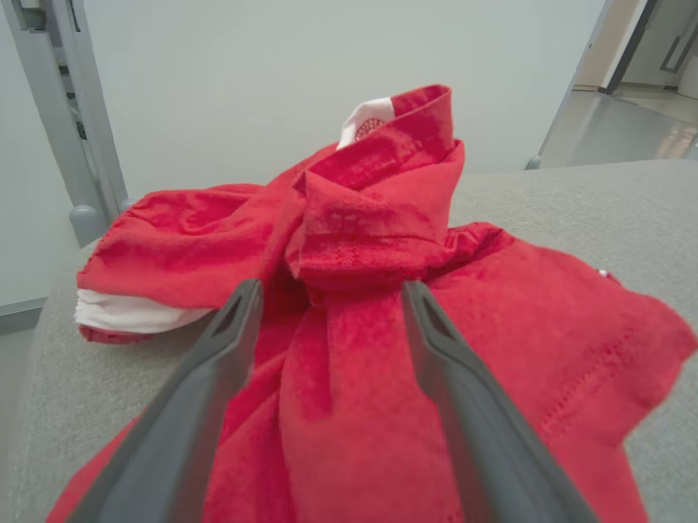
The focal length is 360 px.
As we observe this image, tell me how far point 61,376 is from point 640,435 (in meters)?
0.326

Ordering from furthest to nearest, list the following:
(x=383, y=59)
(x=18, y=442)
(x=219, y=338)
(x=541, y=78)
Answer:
(x=541, y=78)
(x=383, y=59)
(x=18, y=442)
(x=219, y=338)

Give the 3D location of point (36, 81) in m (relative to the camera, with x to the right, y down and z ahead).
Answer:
(-0.391, -0.227, 0.400)

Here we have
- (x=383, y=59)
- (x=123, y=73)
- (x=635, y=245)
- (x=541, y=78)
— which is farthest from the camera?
(x=541, y=78)

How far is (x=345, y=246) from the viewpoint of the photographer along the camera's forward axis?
13.6cm

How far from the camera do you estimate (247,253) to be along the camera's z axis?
0.542 ft

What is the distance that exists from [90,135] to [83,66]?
0.293ft

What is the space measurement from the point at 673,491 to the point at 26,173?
701mm

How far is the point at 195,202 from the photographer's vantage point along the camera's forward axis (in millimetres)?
202

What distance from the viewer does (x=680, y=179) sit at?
1.823 ft

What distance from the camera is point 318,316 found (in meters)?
0.158

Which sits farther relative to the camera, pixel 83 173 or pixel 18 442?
pixel 83 173

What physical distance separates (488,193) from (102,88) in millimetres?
511

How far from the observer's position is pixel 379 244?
5.42 inches

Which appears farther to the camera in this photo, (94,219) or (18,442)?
(94,219)

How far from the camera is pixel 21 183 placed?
451 millimetres

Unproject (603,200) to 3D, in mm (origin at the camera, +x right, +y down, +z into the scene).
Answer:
(306, -73, 450)

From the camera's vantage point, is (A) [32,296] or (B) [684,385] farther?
(A) [32,296]

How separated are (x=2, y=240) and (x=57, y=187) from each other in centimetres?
12.0

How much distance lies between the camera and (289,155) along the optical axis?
0.626 meters

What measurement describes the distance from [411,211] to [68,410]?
0.680 ft

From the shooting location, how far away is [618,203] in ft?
1.468

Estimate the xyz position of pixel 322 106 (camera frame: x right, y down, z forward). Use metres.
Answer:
(-0.046, -0.264, 0.603)
